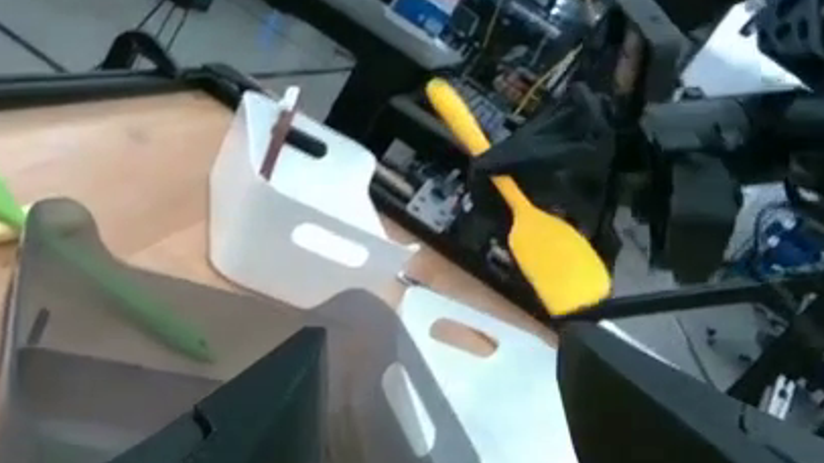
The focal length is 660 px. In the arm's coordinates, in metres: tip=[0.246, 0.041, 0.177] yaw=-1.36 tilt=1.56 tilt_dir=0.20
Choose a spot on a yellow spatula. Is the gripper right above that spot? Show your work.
Yellow spatula: pixel (520, 208)
Going straight down, the gripper lands: below the image
Gap right in the image ≈ 0.091 m
Gap up in the image ≈ 0.253 m
Image right, in the arm's axes = (cos(yaw), sin(yaw)) = (cos(-1.36), sin(-1.36)) = (0.209, -0.978)
Image up, in the arm's axes = (-sin(yaw), cos(yaw)) = (0.978, 0.209)
Move = gap right × image right + gap up × image up = 0.091 × (0.209, -0.978) + 0.253 × (0.978, 0.209) = (0.266, -0.036) m
Target = tip + move = (0.246, 0.041) + (0.266, -0.036) = (0.512, 0.005) m
Distance to move = √(0.266² + (-0.036)²) = 0.268 m
Lined up (within 0.02 m)? 0.268 ≥ 0.02, so no
